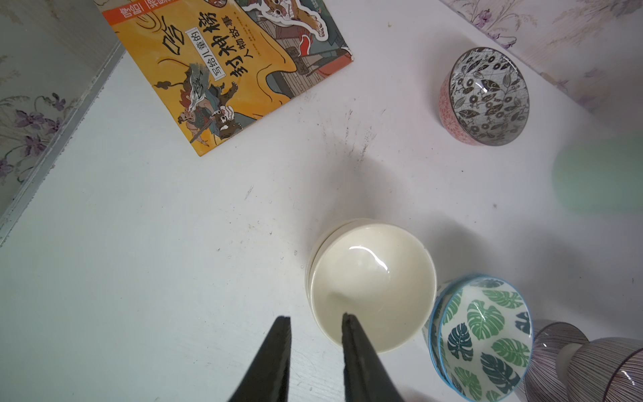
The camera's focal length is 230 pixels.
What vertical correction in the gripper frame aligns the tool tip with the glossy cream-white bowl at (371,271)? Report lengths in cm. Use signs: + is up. -9
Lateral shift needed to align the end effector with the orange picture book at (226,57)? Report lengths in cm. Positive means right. -11
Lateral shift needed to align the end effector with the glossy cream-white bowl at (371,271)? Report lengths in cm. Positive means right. +6
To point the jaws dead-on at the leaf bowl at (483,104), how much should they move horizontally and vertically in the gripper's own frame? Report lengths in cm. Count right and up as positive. [+24, +6]
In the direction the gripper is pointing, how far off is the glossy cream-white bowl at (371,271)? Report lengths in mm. 124
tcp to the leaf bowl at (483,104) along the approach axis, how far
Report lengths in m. 0.28
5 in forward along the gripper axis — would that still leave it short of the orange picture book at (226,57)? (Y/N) Y
